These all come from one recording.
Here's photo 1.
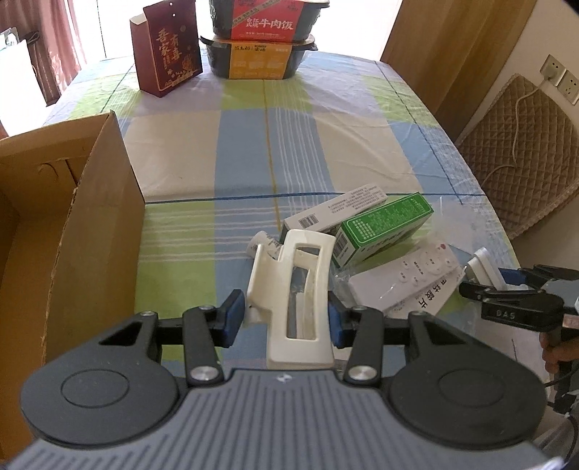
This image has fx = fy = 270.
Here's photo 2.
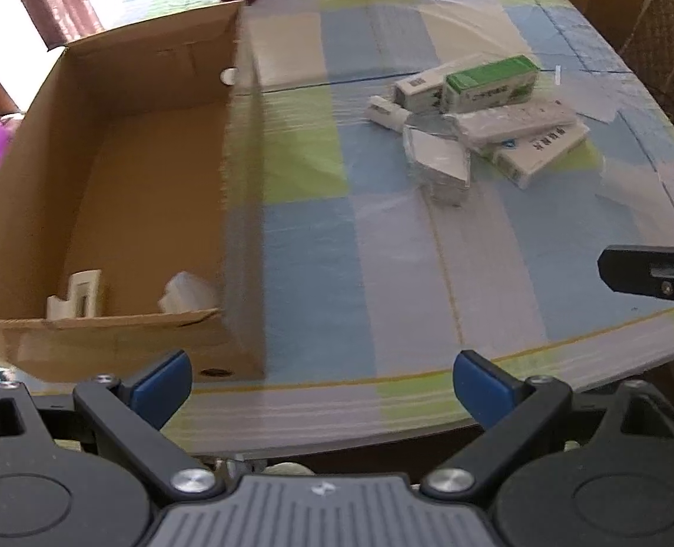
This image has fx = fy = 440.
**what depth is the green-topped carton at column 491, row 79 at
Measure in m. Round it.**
about 0.40 metres

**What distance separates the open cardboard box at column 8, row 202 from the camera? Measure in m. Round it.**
about 0.29 metres

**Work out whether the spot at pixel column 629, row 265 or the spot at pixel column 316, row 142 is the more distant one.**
the spot at pixel column 316, row 142

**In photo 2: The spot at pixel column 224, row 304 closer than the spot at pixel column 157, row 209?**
yes

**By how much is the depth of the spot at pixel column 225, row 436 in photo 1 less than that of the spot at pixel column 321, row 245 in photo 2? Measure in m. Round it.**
0.34 metres

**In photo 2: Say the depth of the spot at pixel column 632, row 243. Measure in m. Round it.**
about 0.36 metres

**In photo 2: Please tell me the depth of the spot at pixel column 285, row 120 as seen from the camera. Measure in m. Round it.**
about 0.45 metres

